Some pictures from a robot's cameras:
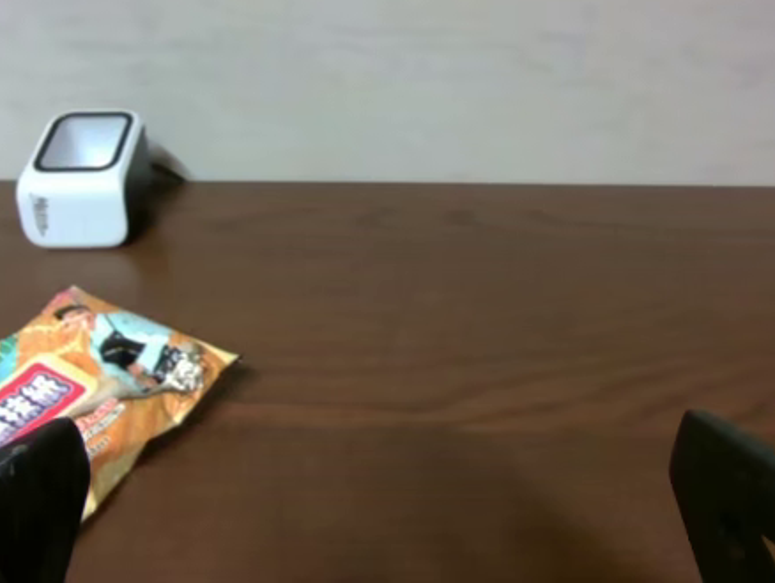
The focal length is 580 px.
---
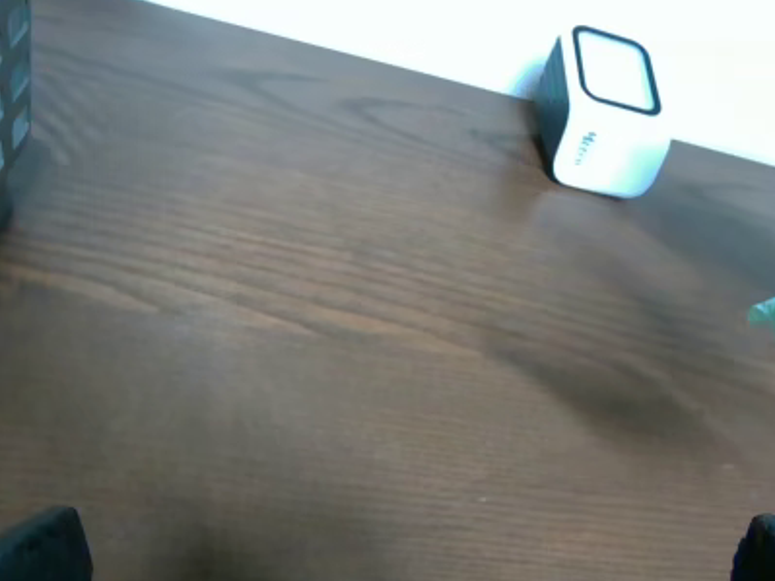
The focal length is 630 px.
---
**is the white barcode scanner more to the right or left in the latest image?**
Right.

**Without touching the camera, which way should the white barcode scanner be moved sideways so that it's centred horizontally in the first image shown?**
Right.

